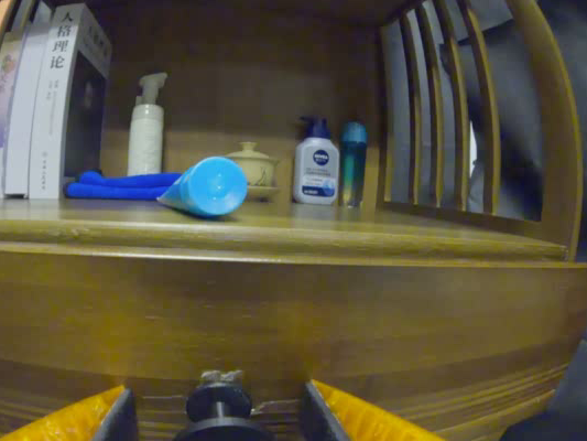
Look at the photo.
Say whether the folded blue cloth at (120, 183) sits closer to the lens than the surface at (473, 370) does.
No.
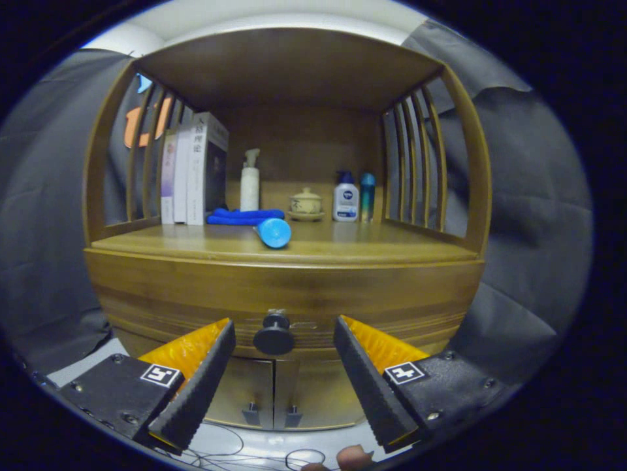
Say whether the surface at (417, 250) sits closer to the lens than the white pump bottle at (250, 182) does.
Yes.
